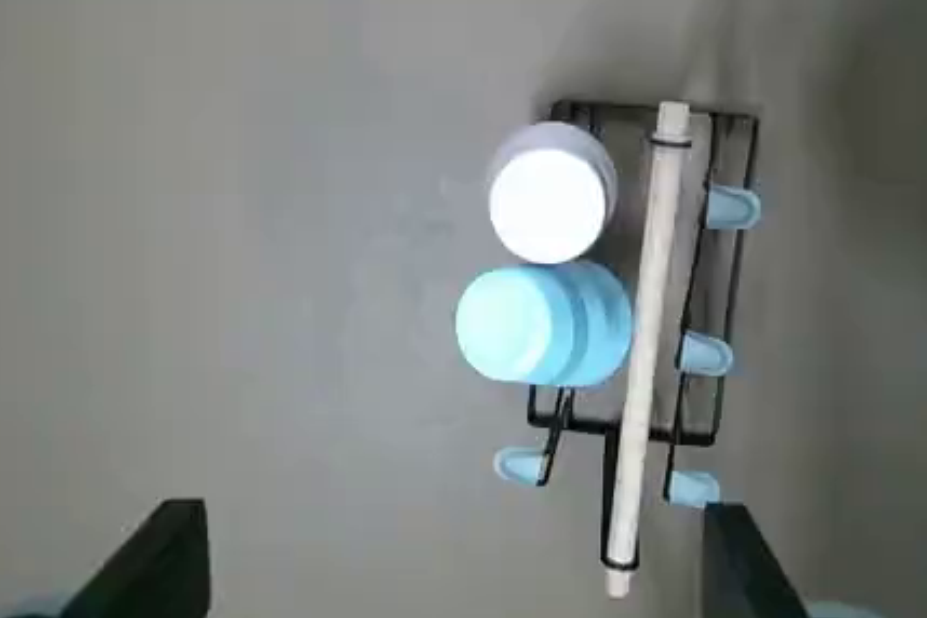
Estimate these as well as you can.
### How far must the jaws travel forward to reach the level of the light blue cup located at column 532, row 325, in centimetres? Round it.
Roughly 26 cm ahead of the tips.

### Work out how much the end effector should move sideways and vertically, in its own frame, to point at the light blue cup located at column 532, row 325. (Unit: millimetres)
The in-plane displacement from the gripper axis to the light blue cup located at column 532, row 325 amounts to 17 mm right and 23 mm down.

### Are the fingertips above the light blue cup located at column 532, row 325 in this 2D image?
No.

